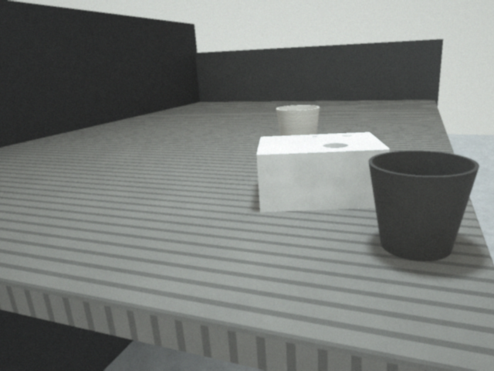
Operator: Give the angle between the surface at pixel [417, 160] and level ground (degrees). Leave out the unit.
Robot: 80
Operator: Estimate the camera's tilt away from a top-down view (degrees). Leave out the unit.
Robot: 72
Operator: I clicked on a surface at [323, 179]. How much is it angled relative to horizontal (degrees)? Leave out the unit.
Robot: 90
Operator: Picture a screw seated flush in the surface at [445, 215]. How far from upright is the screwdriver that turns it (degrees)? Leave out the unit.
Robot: 80
